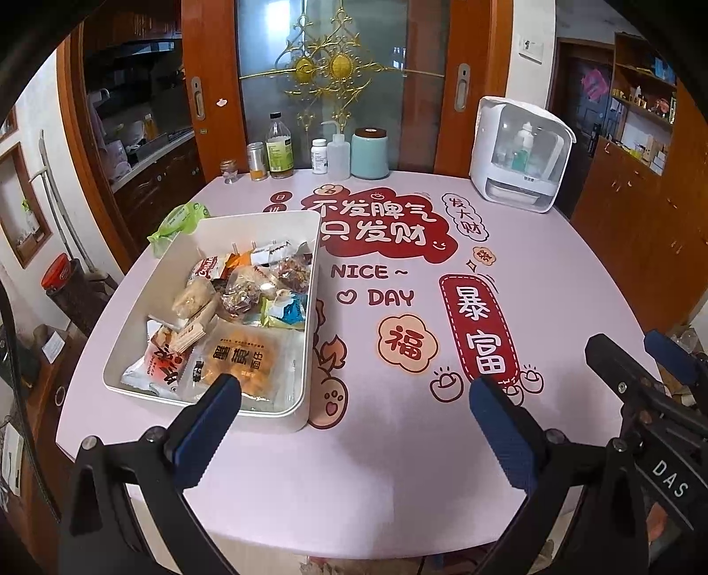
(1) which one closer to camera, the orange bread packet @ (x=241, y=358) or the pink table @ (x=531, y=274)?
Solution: orange bread packet
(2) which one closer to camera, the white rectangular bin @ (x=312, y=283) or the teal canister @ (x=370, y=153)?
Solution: white rectangular bin
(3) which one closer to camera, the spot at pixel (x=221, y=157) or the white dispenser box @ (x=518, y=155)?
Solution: white dispenser box @ (x=518, y=155)
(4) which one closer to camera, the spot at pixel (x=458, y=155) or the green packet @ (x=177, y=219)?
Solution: green packet @ (x=177, y=219)
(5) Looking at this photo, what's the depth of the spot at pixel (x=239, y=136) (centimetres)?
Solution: 68.2
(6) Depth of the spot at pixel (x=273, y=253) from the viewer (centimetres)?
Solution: 41.0
